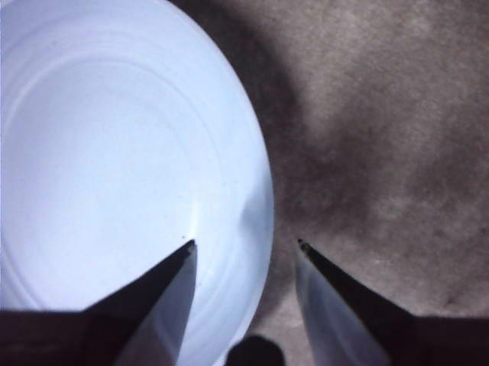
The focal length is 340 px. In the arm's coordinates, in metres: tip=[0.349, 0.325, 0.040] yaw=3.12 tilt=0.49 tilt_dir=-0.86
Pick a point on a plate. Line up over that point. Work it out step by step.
Plate: pixel (114, 152)
Going straight down, the gripper lands at: (252, 246)
Gap right in the picture ≈ -0.078 m
Gap up in the picture ≈ 0.039 m
Picture right, in the arm's axes = (cos(yaw), sin(yaw)) = (cos(3.12), sin(3.12)) = (-1.000, 0.022)
Picture up, in the arm's axes = (-sin(yaw), cos(yaw)) = (-0.022, -1.000)
Move = gap right * picture right + gap up * picture up = -0.078 * (-1.000, 0.022) + 0.039 * (-0.022, -1.000) = (0.077, -0.041) m
Target = tip + move = (0.349, 0.325) + (0.077, -0.041) = (0.426, 0.284) m
Length of the move = sqrt(0.077^2 + (-0.041)^2) = 0.087 m
Lined up to begin with (within 0.02 m)? 0.087 >= 0.02, so no
